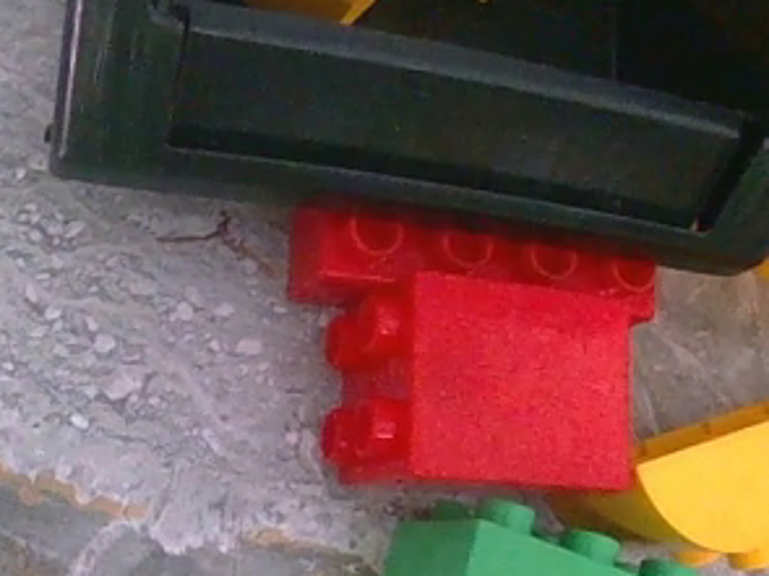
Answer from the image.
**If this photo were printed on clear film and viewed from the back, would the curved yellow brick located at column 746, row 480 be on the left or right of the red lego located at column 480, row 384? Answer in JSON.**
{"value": "left"}

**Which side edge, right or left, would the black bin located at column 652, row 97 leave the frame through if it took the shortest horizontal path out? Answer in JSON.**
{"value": "right"}

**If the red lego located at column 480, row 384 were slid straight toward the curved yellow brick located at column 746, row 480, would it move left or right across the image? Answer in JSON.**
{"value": "right"}

